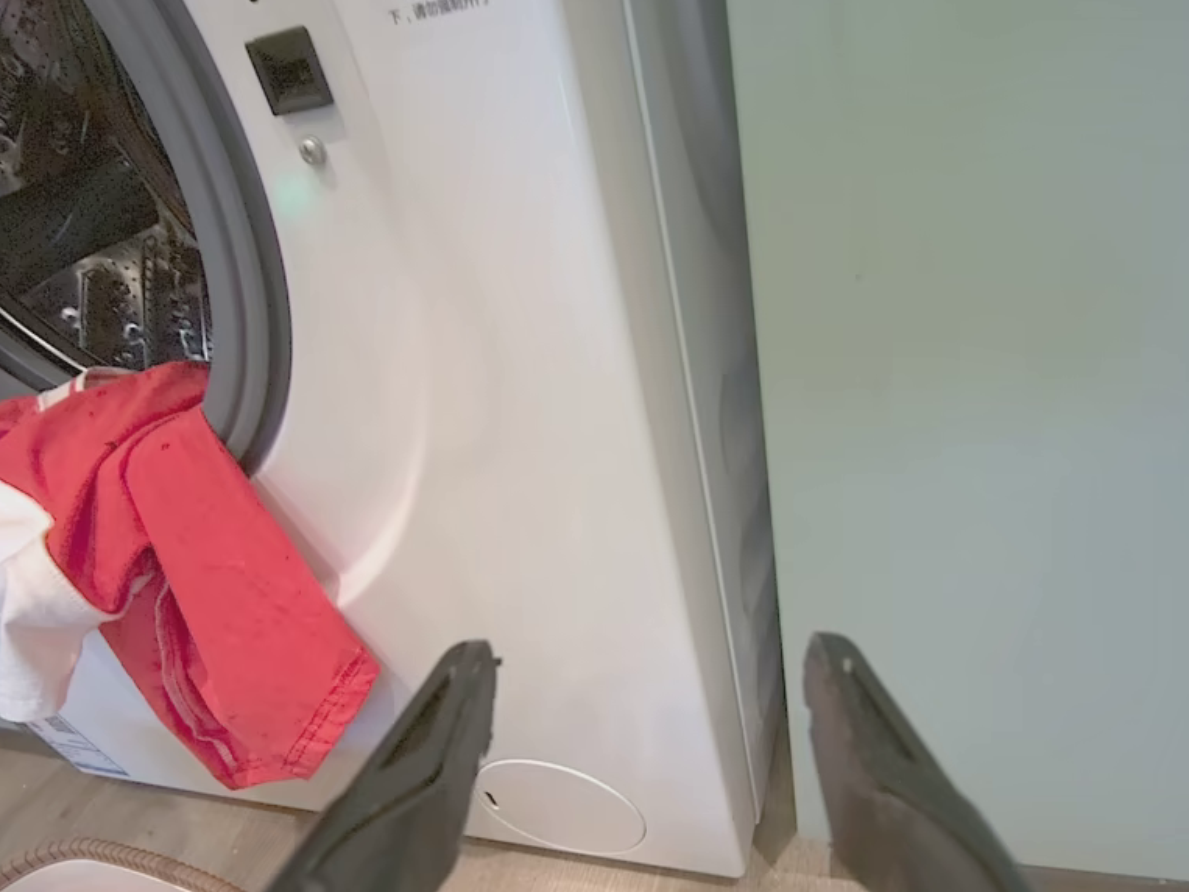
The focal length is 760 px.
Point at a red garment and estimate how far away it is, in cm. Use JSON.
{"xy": [106, 523], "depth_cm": 36.3}
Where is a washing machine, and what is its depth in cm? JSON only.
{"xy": [363, 187], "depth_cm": 24.6}
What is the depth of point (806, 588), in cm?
30.3
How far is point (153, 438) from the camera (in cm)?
35.3
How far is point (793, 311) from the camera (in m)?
0.23
